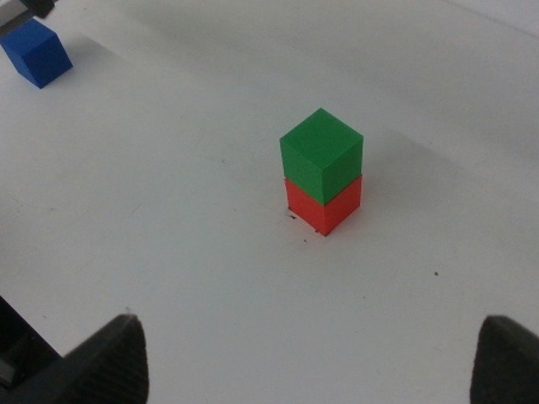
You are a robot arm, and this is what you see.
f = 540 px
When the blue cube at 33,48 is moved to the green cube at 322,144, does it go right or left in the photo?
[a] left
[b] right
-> [b] right
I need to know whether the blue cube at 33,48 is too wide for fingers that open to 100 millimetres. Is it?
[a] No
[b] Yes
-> [a] No
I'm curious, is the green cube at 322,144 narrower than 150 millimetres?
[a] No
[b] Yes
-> [b] Yes
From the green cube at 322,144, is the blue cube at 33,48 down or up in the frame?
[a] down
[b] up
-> [b] up
